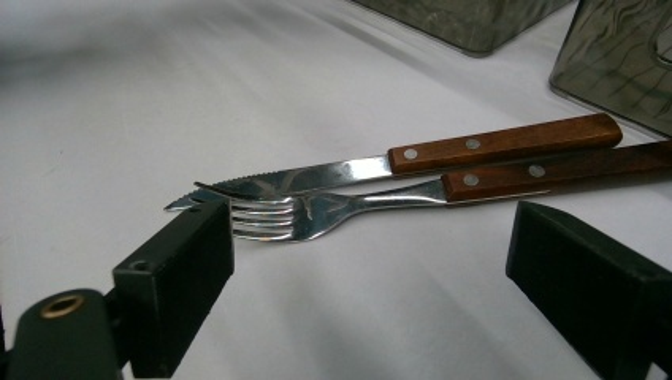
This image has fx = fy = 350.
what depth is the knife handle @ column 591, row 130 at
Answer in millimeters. roughly 143 millimeters
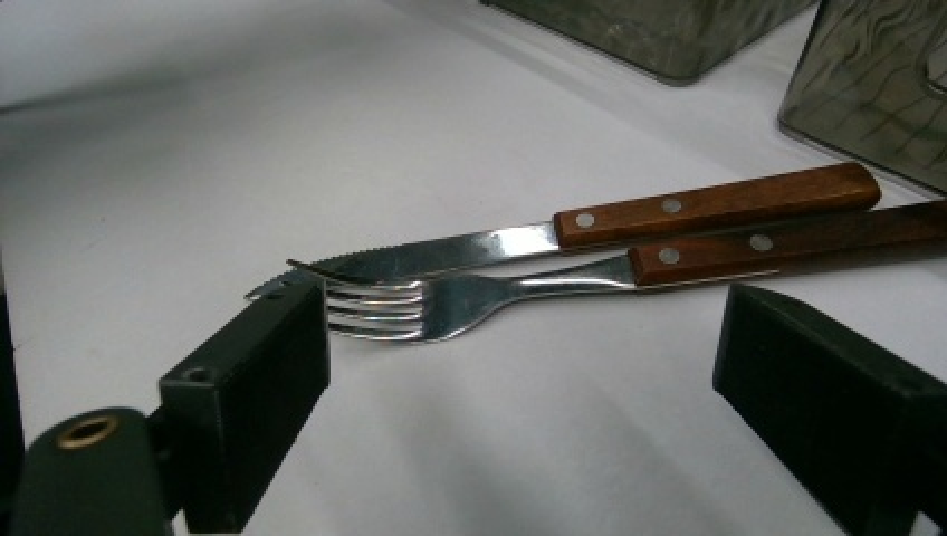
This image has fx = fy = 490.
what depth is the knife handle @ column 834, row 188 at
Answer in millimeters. roughly 145 millimeters
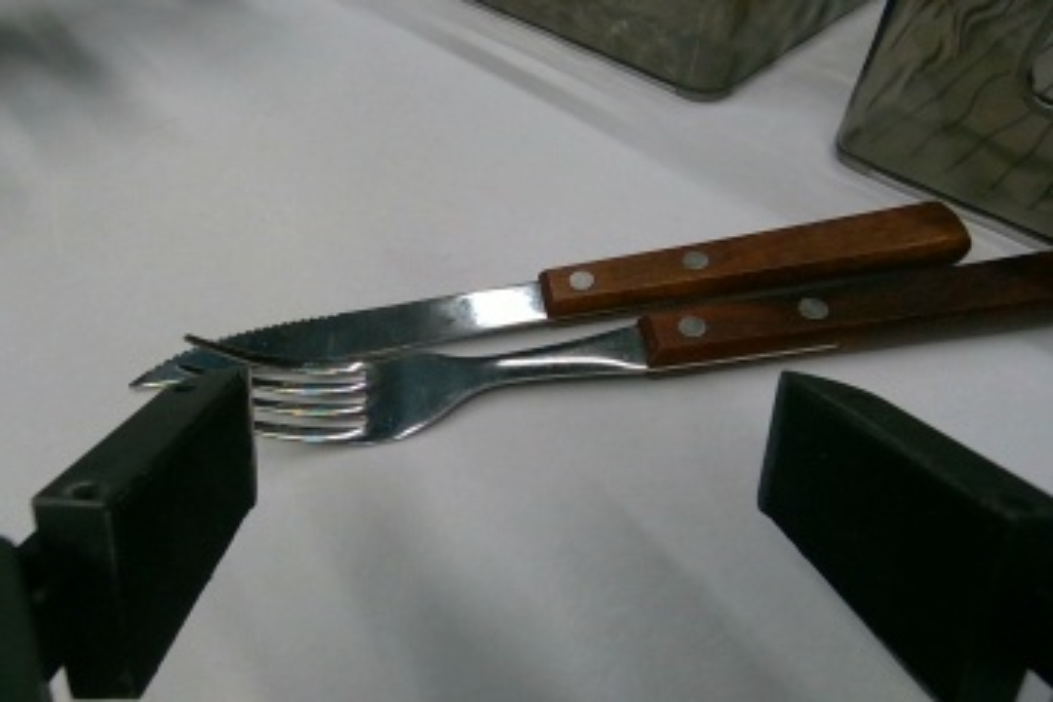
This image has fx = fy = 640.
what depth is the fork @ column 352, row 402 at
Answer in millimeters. roughly 151 millimeters
